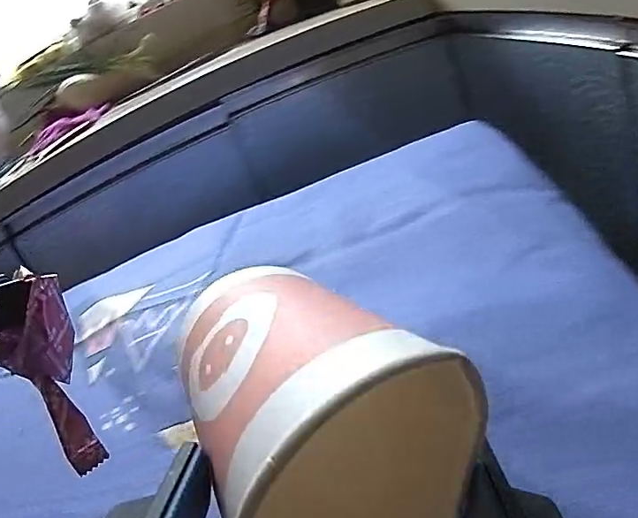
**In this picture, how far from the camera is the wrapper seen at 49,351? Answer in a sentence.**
The wrapper seen at 49,351 sits about 217 millimeters away.

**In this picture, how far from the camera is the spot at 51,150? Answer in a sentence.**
The spot at 51,150 sits about 773 millimeters away.

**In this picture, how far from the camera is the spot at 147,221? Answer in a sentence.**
The spot at 147,221 sits about 816 millimeters away.

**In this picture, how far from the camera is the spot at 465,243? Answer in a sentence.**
The spot at 465,243 sits about 326 millimeters away.

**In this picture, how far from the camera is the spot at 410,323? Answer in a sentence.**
The spot at 410,323 sits about 285 millimeters away.

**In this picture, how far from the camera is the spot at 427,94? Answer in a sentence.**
The spot at 427,94 sits about 854 millimeters away.

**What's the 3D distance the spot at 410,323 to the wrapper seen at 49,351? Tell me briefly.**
Estimated: 182 millimeters.

